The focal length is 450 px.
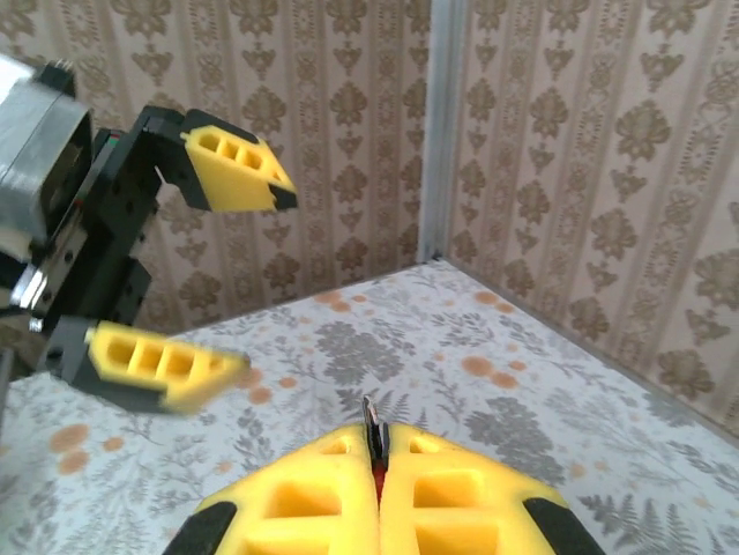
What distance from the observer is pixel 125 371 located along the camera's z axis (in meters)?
0.179

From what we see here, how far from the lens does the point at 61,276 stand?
0.651 feet

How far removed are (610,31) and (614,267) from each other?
0.978 ft

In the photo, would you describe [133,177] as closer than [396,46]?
Yes

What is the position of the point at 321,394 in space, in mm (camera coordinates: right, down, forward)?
(-64, 146, 561)

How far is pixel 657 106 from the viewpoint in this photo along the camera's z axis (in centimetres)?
52.0

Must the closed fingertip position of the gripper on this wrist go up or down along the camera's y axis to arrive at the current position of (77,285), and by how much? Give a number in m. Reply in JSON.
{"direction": "up", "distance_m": 0.032}

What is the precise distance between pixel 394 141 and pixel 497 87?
0.195 m

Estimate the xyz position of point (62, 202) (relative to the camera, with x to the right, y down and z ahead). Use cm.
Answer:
(-13.1, -3.1, 18.8)

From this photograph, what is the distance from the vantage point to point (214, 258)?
0.736 metres

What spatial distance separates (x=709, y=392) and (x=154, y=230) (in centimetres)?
77.5

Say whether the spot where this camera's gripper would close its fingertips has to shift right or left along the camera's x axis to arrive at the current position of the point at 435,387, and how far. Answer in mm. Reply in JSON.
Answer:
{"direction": "right", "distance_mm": 79}

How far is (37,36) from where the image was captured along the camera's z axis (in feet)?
1.692

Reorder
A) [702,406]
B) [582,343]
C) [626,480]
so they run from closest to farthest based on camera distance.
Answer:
[626,480], [702,406], [582,343]

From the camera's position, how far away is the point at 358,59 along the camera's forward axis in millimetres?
717

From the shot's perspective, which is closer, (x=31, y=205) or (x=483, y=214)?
(x=31, y=205)

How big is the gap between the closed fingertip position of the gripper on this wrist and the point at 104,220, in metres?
0.180

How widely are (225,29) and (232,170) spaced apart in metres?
0.481

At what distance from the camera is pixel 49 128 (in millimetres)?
150

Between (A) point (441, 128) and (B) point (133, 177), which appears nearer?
(B) point (133, 177)

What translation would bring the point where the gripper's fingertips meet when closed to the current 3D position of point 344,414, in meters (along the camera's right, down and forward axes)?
(-0.035, 0.127, 0.440)

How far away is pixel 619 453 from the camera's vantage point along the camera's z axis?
0.482 meters

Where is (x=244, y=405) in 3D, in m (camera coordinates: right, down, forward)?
(-0.156, 0.155, 0.545)

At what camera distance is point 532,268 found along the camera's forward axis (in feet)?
2.450

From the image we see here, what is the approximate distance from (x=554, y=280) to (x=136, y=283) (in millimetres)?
627

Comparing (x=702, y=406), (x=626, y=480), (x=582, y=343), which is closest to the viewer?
(x=626, y=480)
